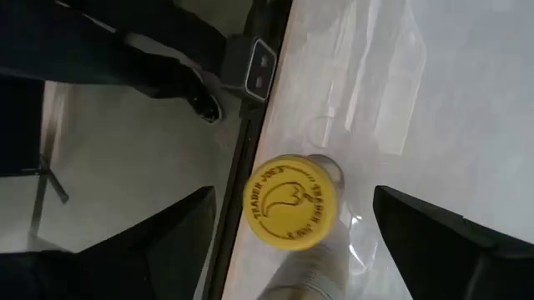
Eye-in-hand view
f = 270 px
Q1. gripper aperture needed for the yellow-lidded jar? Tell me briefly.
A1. The real width of the yellow-lidded jar is roughly 48 millimeters.

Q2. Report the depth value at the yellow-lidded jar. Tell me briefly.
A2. The distance from the camera to the yellow-lidded jar is 134 millimeters.

